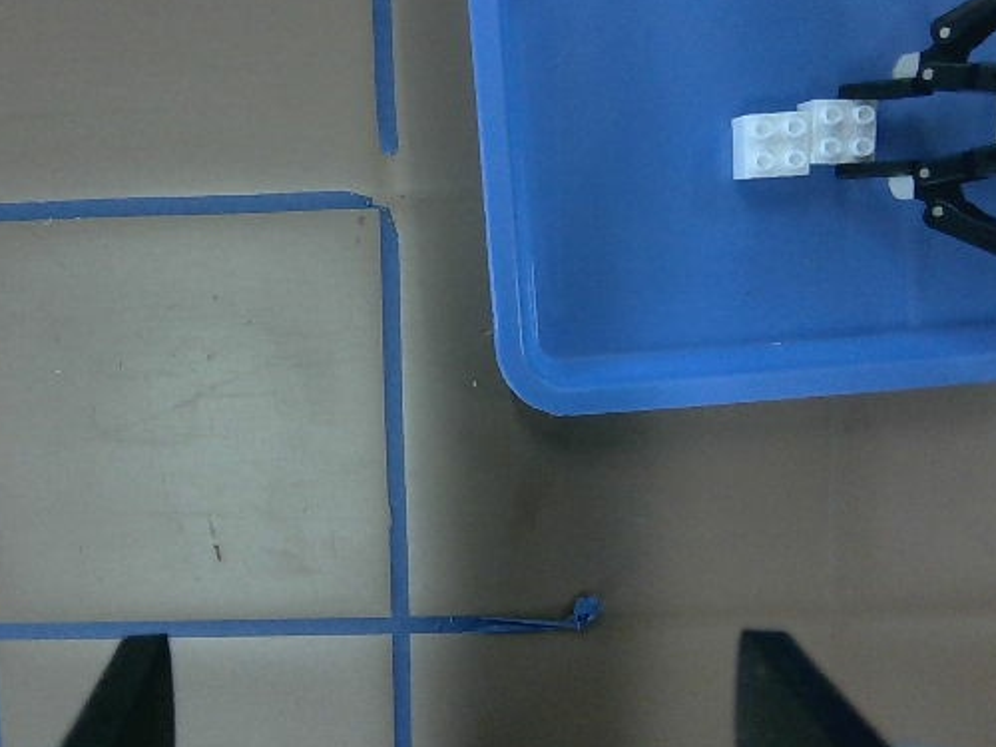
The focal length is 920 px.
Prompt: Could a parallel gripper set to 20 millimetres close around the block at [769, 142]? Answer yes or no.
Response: no

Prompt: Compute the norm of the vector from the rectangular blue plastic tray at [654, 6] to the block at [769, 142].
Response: 92 millimetres

